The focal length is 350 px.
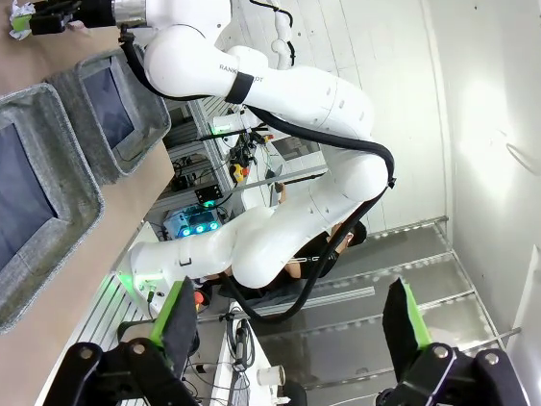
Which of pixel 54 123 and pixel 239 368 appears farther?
pixel 239 368

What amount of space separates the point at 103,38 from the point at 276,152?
2315mm

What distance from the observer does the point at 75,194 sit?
0.492m

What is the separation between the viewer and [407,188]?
3684mm

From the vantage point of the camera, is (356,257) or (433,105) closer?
(433,105)

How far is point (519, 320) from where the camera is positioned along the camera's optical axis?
2.315 m

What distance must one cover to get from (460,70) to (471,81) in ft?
0.603

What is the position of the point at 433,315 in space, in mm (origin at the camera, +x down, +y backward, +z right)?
(1117, -3100, 1626)

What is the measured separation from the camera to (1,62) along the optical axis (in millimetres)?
388

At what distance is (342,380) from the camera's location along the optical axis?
2909mm

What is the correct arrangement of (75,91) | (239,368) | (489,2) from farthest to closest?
(489,2) > (239,368) > (75,91)

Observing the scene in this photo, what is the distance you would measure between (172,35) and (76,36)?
12.80 inches

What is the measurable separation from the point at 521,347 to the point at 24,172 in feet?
11.112

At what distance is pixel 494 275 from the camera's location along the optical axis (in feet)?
8.878

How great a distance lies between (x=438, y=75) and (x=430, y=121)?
0.495m

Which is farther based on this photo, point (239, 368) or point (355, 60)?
point (355, 60)

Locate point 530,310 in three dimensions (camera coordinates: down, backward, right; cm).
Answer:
(85.2, -213.1, 206.6)

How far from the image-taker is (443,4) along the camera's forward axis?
2.410 meters

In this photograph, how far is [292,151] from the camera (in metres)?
2.964

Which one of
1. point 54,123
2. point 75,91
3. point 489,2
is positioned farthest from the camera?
point 489,2

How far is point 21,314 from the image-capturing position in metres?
0.299

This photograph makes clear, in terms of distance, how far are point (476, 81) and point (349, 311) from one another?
2508 millimetres

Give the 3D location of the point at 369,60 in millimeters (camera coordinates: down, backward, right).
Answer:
(-1360, -3051, 941)
